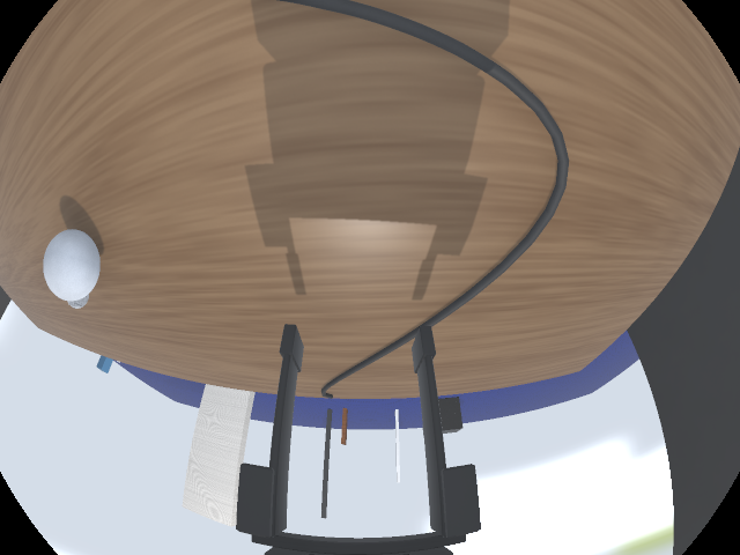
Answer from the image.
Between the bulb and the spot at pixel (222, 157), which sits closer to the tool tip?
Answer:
spot at pixel (222, 157)
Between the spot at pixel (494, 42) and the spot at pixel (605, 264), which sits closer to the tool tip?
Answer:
spot at pixel (494, 42)
